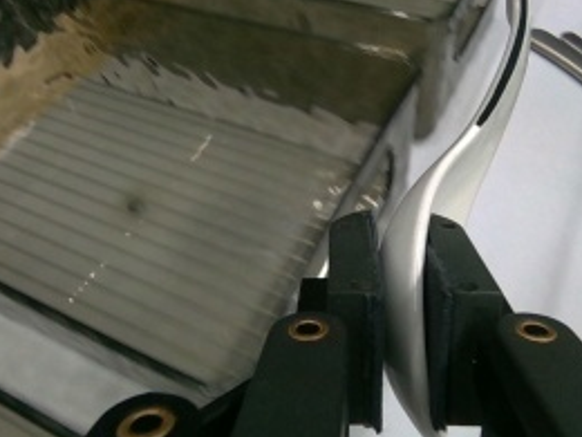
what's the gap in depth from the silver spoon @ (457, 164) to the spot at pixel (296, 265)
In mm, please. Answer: about 128 millimetres
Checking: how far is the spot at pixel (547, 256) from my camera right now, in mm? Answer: about 223 millimetres
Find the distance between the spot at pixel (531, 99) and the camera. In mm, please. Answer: about 286 millimetres
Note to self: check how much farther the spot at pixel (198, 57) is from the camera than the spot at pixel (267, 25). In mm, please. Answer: about 39 millimetres
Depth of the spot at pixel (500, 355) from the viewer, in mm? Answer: about 64 millimetres
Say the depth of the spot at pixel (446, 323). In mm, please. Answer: about 74 millimetres
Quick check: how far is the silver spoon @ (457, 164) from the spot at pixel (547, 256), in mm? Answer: about 145 millimetres
